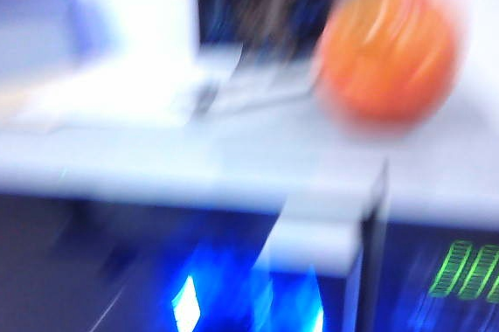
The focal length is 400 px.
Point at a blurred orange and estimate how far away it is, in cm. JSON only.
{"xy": [385, 55], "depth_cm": 18.8}
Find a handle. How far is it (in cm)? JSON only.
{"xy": [311, 260], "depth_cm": 15.5}
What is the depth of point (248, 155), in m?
0.220
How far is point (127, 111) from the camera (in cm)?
30.0
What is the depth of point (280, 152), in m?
0.221
